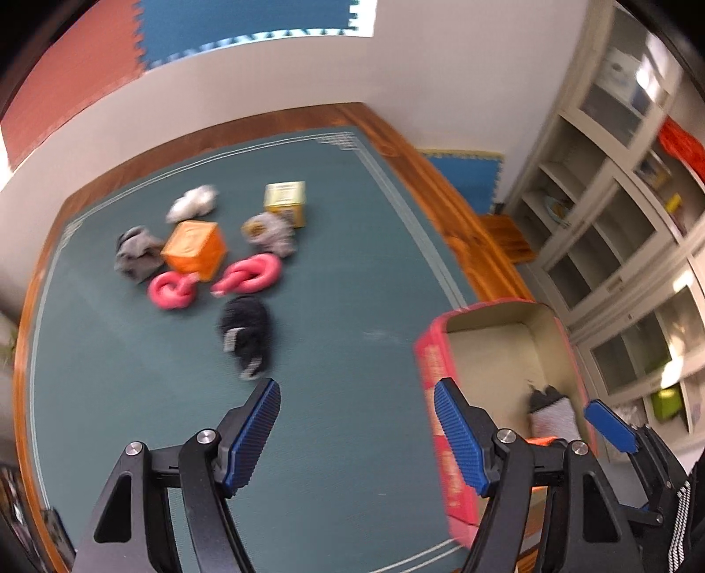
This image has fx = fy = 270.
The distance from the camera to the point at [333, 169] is 433mm.
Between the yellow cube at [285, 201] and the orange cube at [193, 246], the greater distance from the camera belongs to the yellow cube.
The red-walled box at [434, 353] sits 247mm from the camera.
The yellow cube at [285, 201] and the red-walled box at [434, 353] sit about 256mm from each other.
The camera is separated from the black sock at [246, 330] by 248mm.
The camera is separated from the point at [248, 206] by 377mm.
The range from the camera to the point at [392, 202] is 403mm.
